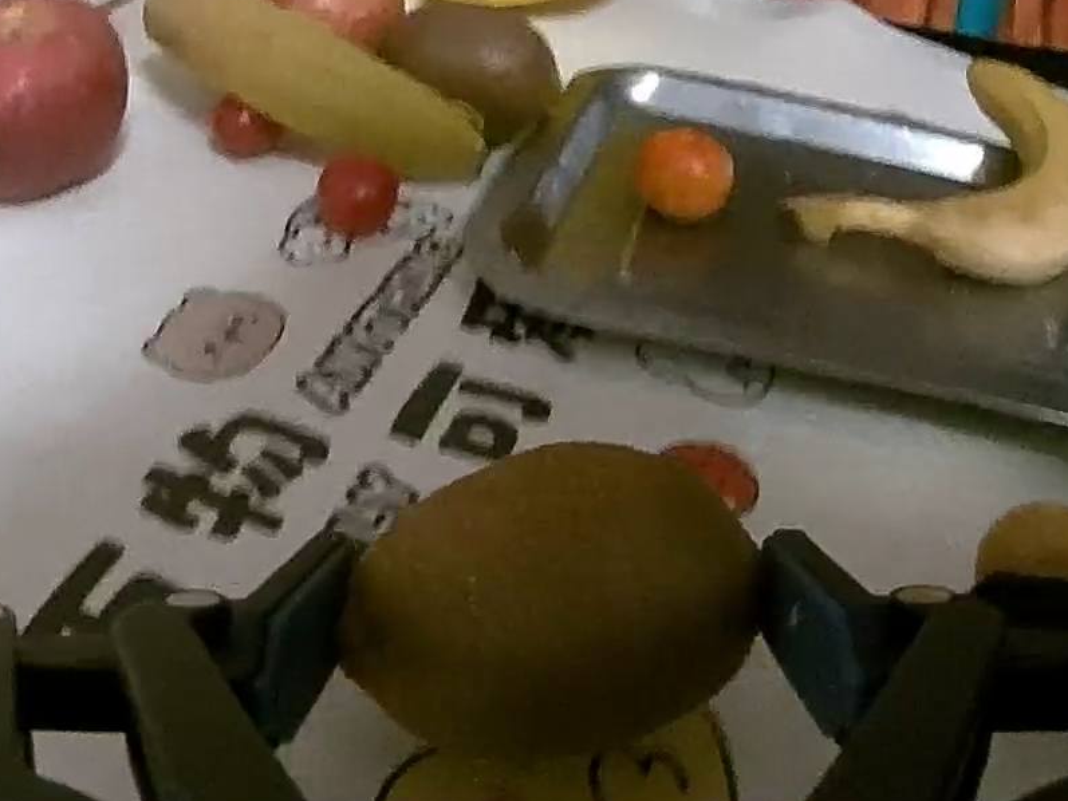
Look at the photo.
In reality, the larger of the kiwi at (477, 56) and the small red fruit at (358, 196) is the kiwi.
The small red fruit at (358, 196) sits, compared with the banana at (1020, 232), to the left in the photo.
The side of the image the kiwi at (477, 56) must move toward to reach the banana at (1020, 232) is the right.
The way the small red fruit at (358, 196) must go, vertically in the frame, to land at the kiwi at (477, 56) is up.
